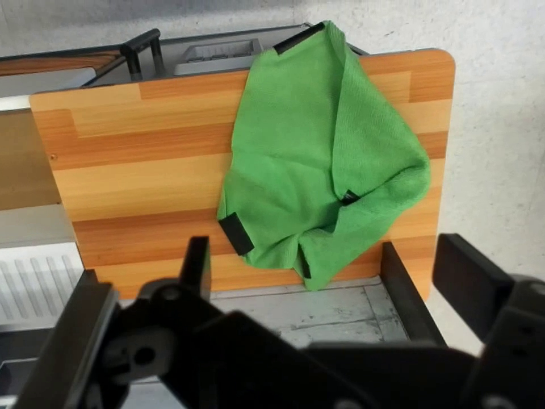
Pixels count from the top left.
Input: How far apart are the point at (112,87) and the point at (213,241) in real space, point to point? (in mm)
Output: 188 mm
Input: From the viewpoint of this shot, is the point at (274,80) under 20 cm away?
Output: no
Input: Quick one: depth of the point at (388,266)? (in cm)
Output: 45.1 cm
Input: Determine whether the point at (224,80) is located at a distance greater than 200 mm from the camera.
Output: yes
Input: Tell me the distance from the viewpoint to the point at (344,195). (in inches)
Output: 15.4 in
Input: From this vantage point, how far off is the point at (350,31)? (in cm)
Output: 85.5 cm
